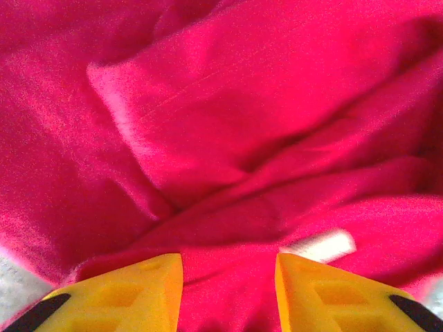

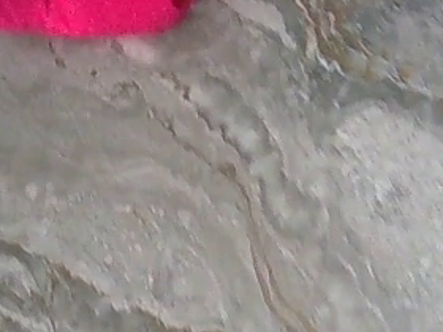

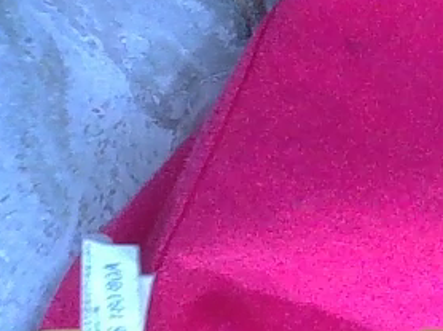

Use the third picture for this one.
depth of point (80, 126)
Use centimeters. 13.8 cm
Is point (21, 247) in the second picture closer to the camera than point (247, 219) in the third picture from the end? nope
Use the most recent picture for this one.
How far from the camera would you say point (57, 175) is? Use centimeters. 13.9 cm
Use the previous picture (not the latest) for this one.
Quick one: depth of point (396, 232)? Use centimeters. 24.9 cm
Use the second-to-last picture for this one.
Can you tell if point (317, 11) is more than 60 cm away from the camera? nope
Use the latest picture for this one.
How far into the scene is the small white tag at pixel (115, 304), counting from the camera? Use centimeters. 13.1 cm
